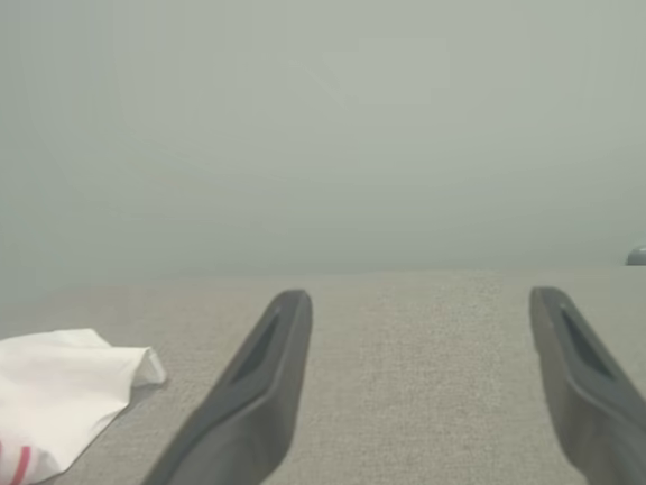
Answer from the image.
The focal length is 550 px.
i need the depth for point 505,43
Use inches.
Relative to the camera, point 505,43 sits at a depth of 23.5 in.

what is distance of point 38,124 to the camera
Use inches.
In camera coordinates, point 38,124 has a depth of 27.6 in.

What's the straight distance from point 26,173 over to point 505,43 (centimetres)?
Going straight from point 26,173 to point 505,43 covers 58.5 cm.

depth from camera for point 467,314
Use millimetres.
The depth of point 467,314 is 366 mm.

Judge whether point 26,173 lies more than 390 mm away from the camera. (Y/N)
Y.

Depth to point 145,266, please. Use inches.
Point 145,266 has a depth from the camera of 30.4 in.

